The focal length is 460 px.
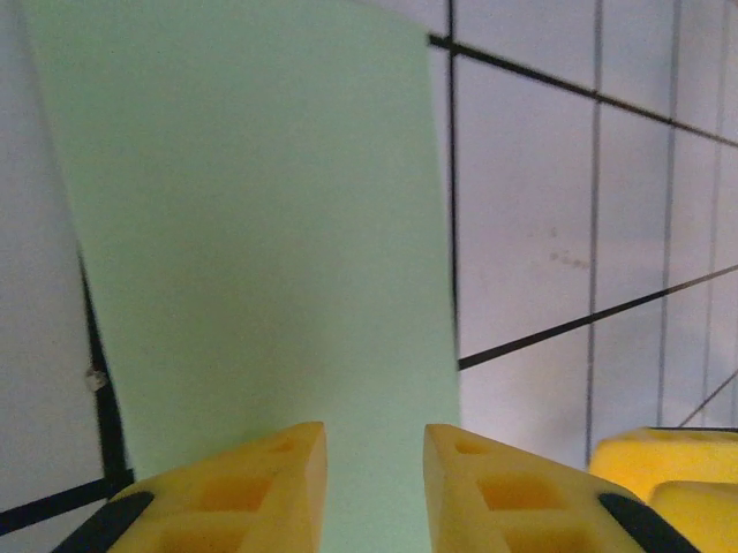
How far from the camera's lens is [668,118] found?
26.0cm

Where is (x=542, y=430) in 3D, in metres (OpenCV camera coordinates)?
(0.074, 0.063, 0.190)

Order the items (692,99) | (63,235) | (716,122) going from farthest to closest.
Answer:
(716,122) → (692,99) → (63,235)

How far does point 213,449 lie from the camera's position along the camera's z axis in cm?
9.8

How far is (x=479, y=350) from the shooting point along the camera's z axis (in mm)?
157

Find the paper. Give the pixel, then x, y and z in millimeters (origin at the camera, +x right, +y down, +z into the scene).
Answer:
(266, 230), at (-22, -11, 102)

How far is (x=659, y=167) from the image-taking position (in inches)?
10.06

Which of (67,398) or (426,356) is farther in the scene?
(426,356)

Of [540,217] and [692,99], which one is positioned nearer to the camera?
[540,217]

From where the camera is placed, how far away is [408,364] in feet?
0.443

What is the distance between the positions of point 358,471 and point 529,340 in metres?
0.090

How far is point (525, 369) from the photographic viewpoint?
0.582 ft

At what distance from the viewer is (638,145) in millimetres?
234

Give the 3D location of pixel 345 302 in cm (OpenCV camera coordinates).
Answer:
(-0.6, 0.6, 11.8)

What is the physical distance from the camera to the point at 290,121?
0.342 feet

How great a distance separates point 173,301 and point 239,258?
0.016m

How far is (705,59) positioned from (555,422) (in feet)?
0.878

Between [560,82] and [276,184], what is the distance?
13.7 cm
